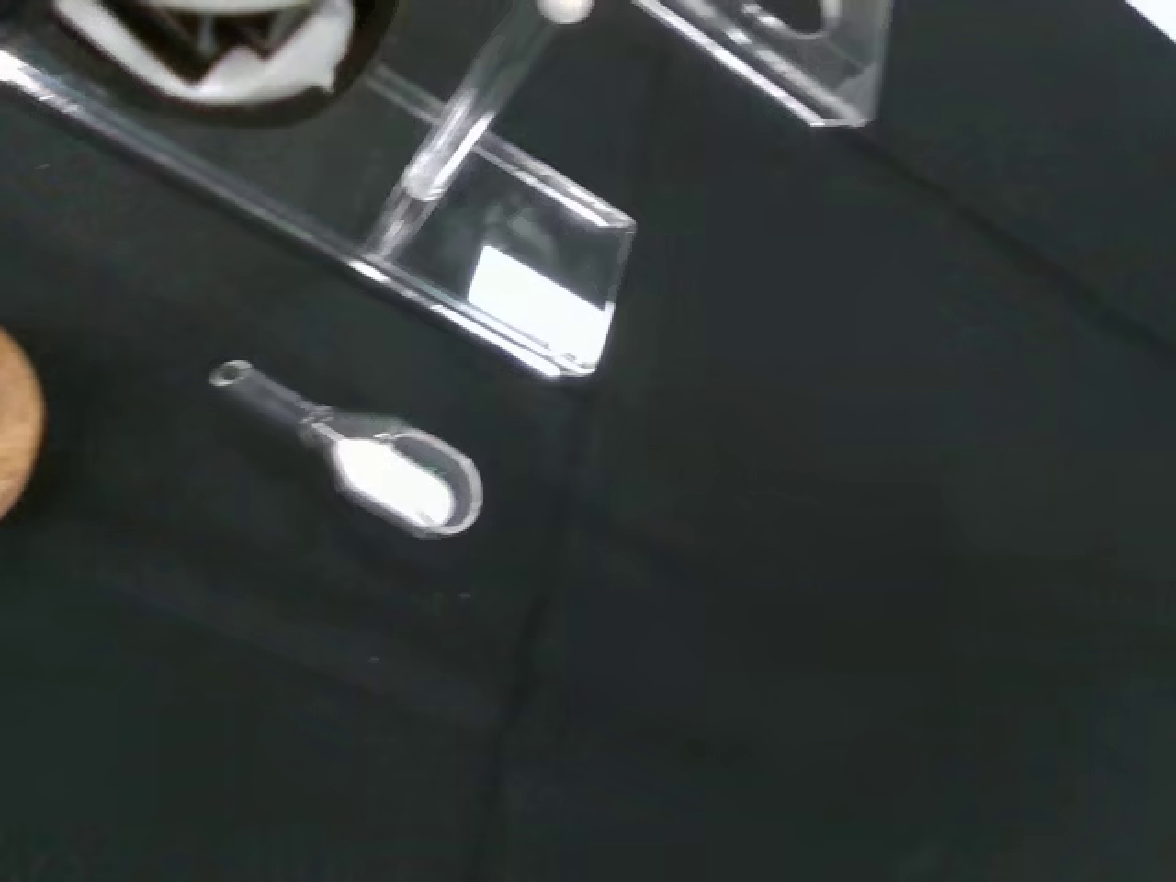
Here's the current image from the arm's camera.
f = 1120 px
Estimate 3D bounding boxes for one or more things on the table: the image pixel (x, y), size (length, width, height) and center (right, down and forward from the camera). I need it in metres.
1. clear plastic scoop: [410, 478], [0.107, 0.029, 0.026], [-0.089, 0.004, 0.421] m

